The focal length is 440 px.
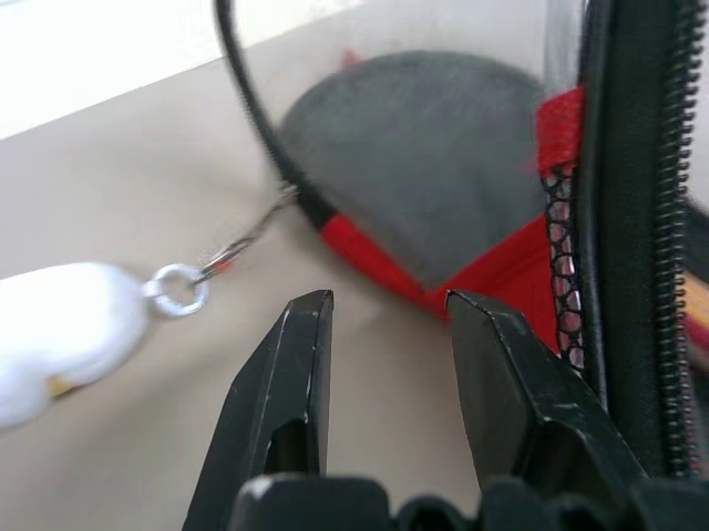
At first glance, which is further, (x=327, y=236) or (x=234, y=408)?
(x=327, y=236)

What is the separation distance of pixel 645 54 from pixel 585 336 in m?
0.051

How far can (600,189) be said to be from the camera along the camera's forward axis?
8.1 cm

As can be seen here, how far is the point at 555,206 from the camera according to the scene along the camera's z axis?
9.3 cm

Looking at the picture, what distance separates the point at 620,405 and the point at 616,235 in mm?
31

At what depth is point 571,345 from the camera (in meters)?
0.086

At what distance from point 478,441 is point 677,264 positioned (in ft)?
0.164

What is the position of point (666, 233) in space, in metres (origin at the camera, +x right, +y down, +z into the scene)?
(0.057, -0.006, 0.079)

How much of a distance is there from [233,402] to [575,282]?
0.218 ft

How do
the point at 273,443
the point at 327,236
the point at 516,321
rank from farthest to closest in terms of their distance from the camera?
the point at 327,236 > the point at 516,321 > the point at 273,443

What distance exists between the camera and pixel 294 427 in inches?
2.37

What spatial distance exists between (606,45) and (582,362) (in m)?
0.059

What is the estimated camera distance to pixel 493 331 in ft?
0.249

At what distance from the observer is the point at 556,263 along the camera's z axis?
92 millimetres

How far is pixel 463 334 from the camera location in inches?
3.79

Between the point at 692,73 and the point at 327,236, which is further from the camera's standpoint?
the point at 327,236

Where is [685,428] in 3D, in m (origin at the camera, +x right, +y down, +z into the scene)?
(0.060, 0.030, 0.079)

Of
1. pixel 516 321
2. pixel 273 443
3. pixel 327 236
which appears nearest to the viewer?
pixel 273 443

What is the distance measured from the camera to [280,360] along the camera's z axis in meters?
0.068

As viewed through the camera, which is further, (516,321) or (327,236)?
(327,236)

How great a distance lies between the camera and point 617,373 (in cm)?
7.7

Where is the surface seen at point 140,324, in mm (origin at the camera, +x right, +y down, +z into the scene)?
(-87, 23, 175)
